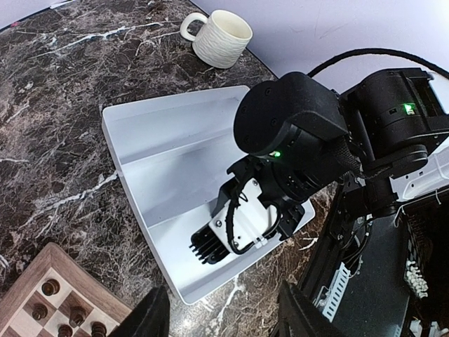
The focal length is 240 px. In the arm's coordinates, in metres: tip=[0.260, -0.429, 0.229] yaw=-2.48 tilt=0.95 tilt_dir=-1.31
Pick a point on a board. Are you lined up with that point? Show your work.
Board: at (81, 291)
Where the gripper would land if it went straight down: (141, 279)
Offset right in the image ≈ -0.072 m
Offset up in the image ≈ -0.020 m
Image right, in the arm's axes = (cos(yaw), sin(yaw)) = (cos(-2.48), sin(-2.48)) = (-0.789, -0.614)
Image up, in the arm's axes = (-sin(yaw), cos(yaw)) = (0.614, -0.789)
Move = offset right · image right + offset up · image up = -0.072 · (-0.789, -0.614) + (-0.020) · (0.614, -0.789) = (0.045, 0.060) m
Goal = tip + move = (0.260, -0.429) + (0.045, 0.060) = (0.305, -0.369) m
Length of the move = √(0.045² + 0.060²) = 0.075 m
Lined up (within 0.02 m)? 0.075 ≥ 0.02, so no
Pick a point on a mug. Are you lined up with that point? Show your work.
Mug: at (220, 41)
Where the gripper would land if it went straight down: (141, 279)
Offset right in the image ≈ 0.080 m
Offset up in the image ≈ 0.392 m
Image right, in the arm's axes = (cos(yaw), sin(yaw)) = (cos(-2.48), sin(-2.48)) = (-0.789, -0.614)
Image up, in the arm's axes = (-sin(yaw), cos(yaw)) = (0.614, -0.789)
Move = offset right · image right + offset up · image up = 0.080 · (-0.789, -0.614) + 0.392 · (0.614, -0.789) = (0.178, -0.358) m
Goal = tip + move = (0.260, -0.429) + (0.178, -0.358) = (0.438, -0.787) m
Length of the move = √(0.178² + (-0.358)²) = 0.400 m
Lined up (within 0.02 m)? 0.400 ≥ 0.02, so no
